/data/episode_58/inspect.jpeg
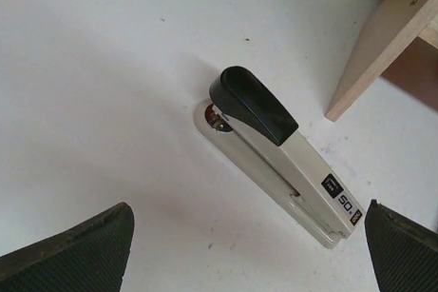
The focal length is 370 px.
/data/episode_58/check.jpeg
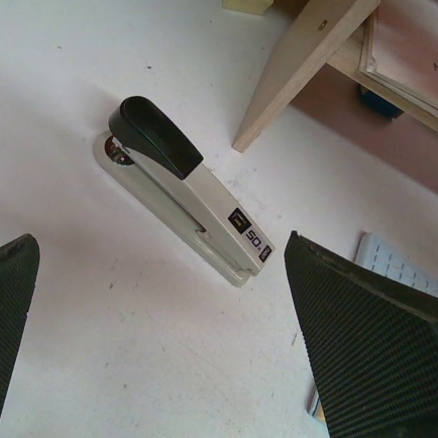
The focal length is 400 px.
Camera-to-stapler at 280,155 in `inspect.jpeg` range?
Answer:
257 millimetres
